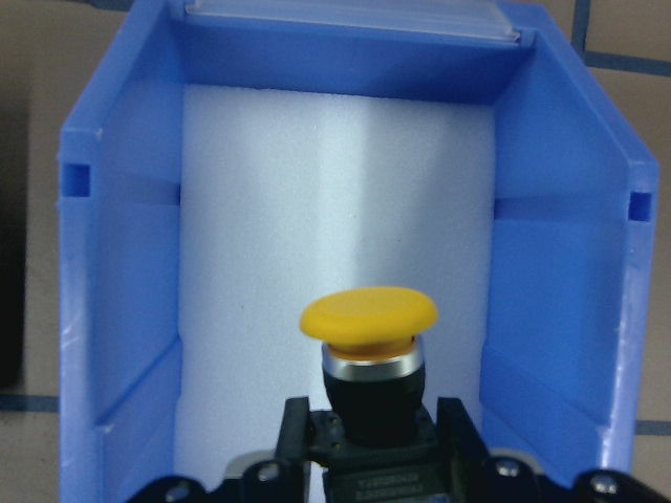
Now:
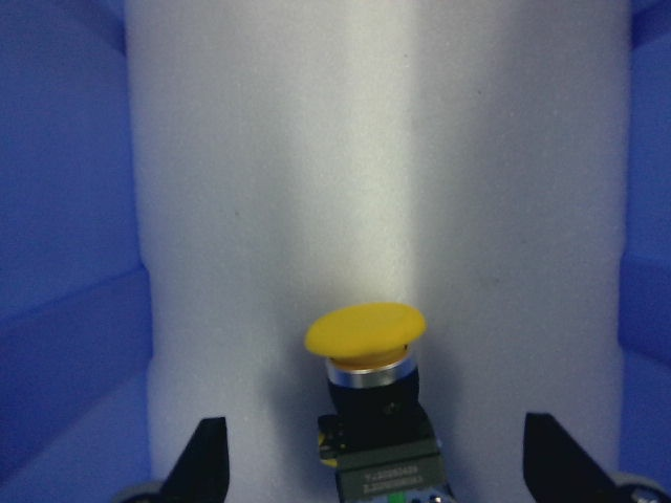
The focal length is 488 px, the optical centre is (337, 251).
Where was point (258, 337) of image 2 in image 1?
[250, 387]
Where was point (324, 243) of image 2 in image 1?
[297, 328]
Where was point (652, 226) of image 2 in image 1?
[497, 332]
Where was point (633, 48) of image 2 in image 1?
[494, 219]
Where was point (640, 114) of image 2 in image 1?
[494, 261]
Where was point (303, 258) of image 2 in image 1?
[283, 337]
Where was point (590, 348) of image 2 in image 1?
[462, 403]
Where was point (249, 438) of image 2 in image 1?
[239, 452]
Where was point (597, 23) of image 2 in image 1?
[473, 203]
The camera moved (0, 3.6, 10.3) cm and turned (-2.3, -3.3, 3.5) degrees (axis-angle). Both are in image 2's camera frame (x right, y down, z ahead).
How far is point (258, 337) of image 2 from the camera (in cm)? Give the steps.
Same point in image 1: (250, 387)
Lens distortion: small
Corrected for the turn = (250, 387) rotated by (2.3, 3.3, -3.5) degrees = (287, 369)
Parallax in y = 369 - 337 = 32 px
Pixels from centre = 369 - 251 = 118 px
Depth = (focal length * move down - pixels from centre * move ahead) / parallax = (488 * 3.6 - 118 * 10.3) / 32 = (1756.8 - 1215.4) / 32 = 541.4 / 32 = 16.9 cm
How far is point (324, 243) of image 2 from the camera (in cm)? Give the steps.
Same point in image 1: (297, 328)
Lens distortion: small
Corrected for the turn = (297, 328) rotated by (2.3, 3.3, -3.5) degrees = (329, 309)
Parallax in y = 309 - 243 = 66 px
Pixels from centre = 309 - 251 = 58 px
Depth = (focal length * move down - pixels from centre * move ahead) / parallax = (488 * 3.6 - 58 * 10.3) / 66 = (1756.8 - 597.4) / 66 = 1159.4 / 66 = 17.6 cm
